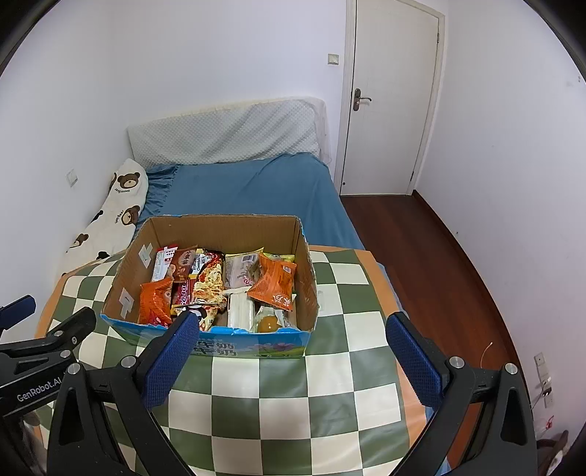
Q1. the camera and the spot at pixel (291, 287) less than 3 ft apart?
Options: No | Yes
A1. Yes

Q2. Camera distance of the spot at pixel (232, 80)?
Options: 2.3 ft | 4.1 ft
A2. 4.1 ft

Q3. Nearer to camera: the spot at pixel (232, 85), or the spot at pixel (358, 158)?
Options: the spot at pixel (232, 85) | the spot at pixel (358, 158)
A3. the spot at pixel (232, 85)

